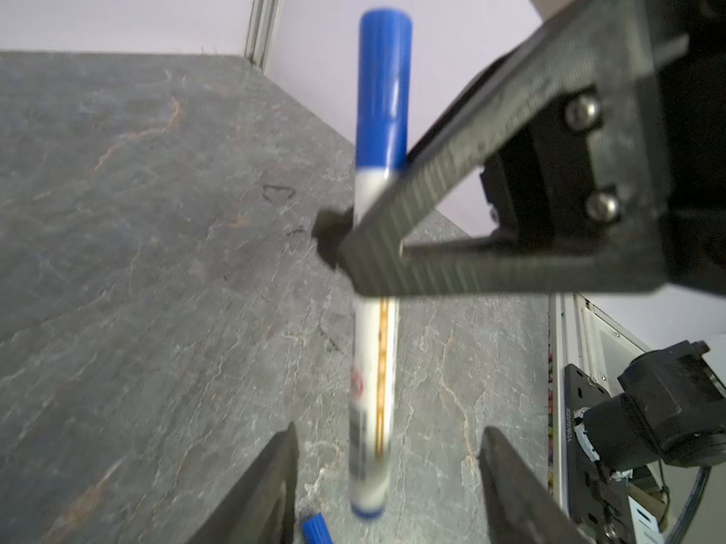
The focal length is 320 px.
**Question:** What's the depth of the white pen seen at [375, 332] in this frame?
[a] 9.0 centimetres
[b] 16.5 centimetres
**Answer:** [a]

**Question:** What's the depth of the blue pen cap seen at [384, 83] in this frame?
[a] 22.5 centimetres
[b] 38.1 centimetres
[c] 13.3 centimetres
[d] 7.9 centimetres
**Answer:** [d]

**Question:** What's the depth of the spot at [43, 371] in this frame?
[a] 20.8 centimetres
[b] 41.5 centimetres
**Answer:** [a]

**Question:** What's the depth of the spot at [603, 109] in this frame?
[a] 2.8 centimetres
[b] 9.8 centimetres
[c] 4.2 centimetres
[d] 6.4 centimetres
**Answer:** [d]

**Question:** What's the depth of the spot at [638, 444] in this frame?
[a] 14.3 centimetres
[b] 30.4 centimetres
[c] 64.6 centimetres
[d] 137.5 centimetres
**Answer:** [b]

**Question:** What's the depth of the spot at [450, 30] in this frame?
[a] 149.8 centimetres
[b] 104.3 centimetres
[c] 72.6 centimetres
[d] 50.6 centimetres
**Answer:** [d]

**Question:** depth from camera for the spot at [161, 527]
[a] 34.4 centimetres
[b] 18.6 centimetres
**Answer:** [b]

